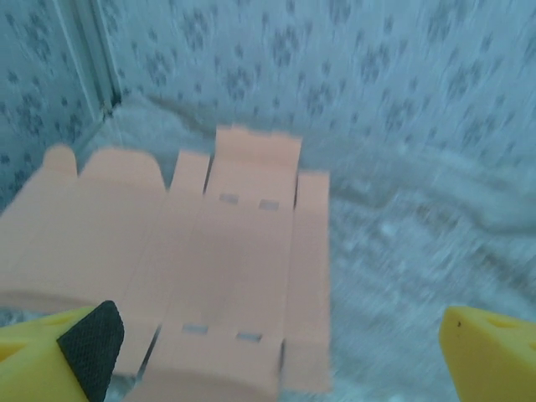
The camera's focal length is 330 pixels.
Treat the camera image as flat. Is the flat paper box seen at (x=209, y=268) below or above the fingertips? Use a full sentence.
In the camera image, the flat paper box seen at (x=209, y=268) is above the fingertips.

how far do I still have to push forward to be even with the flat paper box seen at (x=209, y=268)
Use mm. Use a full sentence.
The forward distance from the fingertips along the approach axis to the flat paper box seen at (x=209, y=268) is 183 mm.

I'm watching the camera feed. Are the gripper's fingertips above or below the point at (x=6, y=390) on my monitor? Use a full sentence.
The gripper's fingertips appear above the point at (x=6, y=390) in the image.

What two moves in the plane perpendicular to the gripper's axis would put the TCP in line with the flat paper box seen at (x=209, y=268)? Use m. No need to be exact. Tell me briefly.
You'd move 0.06 m to the left and 0.12 m down.

